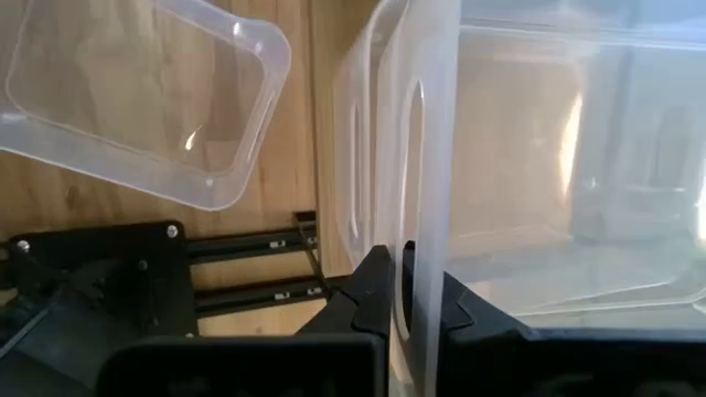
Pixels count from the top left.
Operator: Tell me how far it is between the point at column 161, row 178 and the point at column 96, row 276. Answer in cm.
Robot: 9.8 cm
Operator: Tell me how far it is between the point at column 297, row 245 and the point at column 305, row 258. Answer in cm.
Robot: 2.0 cm
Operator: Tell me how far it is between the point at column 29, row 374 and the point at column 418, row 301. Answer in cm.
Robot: 19.2 cm
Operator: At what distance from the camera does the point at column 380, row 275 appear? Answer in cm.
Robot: 8.2 cm
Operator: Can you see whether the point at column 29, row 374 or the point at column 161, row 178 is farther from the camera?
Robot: the point at column 161, row 178
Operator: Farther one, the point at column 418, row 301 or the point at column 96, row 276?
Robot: the point at column 96, row 276
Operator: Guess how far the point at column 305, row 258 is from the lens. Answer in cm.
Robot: 37.4 cm
